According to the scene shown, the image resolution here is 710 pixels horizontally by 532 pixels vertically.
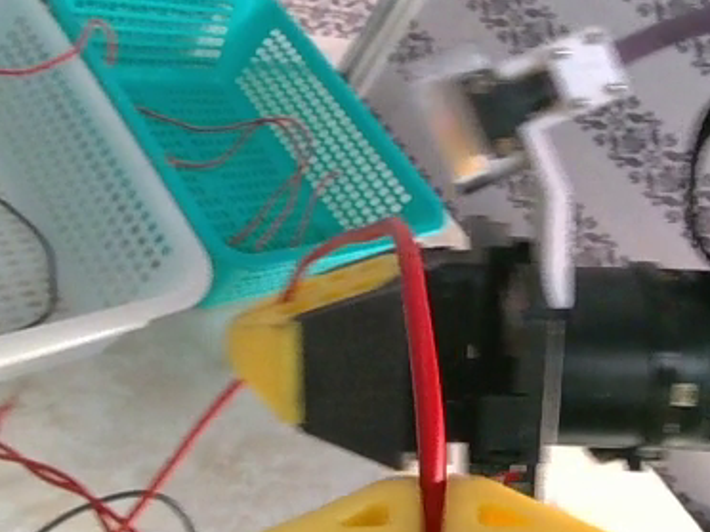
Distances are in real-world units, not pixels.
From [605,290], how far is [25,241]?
475 millimetres

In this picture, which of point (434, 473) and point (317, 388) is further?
point (317, 388)

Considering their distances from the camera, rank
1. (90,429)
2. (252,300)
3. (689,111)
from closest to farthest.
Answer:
1. (90,429)
2. (252,300)
3. (689,111)

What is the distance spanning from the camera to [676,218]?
775 mm

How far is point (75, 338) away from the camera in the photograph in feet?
1.390

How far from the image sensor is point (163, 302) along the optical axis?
46.8cm

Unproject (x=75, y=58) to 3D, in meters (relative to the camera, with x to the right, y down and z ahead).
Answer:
(-0.208, -0.156, 0.577)

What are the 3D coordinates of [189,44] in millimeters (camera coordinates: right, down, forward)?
(-172, -233, 799)

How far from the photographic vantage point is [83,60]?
58.7 cm

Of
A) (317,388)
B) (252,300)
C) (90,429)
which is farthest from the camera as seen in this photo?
(252,300)

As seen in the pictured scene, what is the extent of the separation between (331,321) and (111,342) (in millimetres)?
371

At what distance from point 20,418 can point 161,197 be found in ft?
0.544

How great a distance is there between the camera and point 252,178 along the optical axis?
75.6cm

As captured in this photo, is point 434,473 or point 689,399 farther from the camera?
point 689,399

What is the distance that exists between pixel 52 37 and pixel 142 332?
23.5 centimetres

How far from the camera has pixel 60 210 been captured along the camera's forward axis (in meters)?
0.579

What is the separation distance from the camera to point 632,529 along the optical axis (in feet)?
2.276

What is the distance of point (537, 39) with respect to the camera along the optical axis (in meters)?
0.856

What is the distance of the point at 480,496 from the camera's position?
0.276 ft

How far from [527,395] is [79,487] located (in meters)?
0.373

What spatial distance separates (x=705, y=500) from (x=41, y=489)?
0.673m

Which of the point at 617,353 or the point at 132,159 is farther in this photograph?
the point at 132,159

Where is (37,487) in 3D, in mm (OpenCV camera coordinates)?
(-189, 132, 470)
